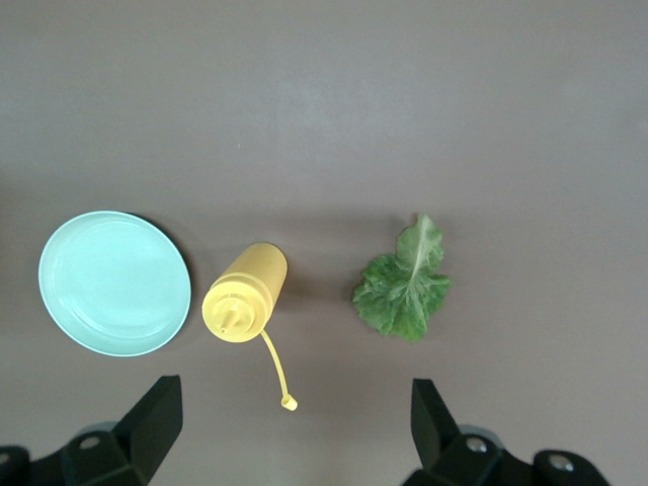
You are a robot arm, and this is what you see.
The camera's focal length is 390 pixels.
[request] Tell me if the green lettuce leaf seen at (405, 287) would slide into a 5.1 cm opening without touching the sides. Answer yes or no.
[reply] No.
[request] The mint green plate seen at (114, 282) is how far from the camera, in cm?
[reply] Approx. 52.7 cm.
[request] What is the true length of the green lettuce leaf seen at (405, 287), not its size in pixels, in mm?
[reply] Approx. 160 mm.
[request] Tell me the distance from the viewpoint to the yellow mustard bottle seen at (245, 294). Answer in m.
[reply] Approx. 0.360 m.
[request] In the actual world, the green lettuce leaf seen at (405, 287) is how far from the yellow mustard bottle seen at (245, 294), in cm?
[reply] Approx. 23.1 cm.
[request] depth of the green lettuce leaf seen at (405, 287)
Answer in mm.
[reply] Approx. 508 mm.
